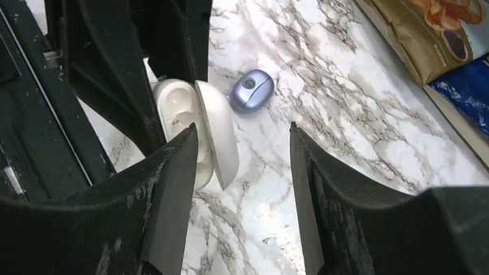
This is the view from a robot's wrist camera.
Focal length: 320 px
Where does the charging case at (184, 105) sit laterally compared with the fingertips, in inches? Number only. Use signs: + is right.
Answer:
-1.3
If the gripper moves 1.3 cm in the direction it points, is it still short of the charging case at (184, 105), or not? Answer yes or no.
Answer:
yes
